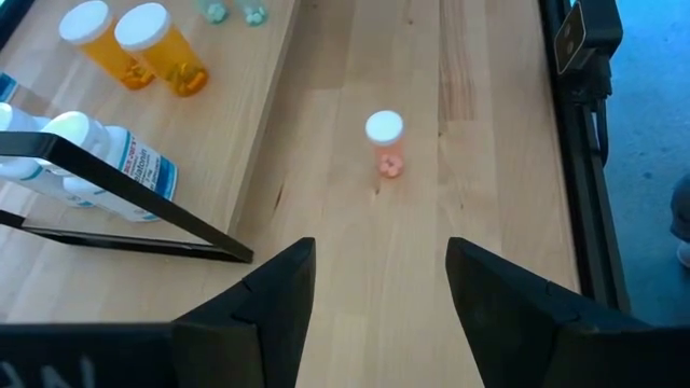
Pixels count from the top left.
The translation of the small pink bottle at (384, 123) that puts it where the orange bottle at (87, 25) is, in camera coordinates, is 24.2cm left, 9.0cm up and 3.5cm forward.
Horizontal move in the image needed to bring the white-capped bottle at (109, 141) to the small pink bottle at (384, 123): right.
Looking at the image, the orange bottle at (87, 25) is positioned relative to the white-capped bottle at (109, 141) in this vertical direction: up.
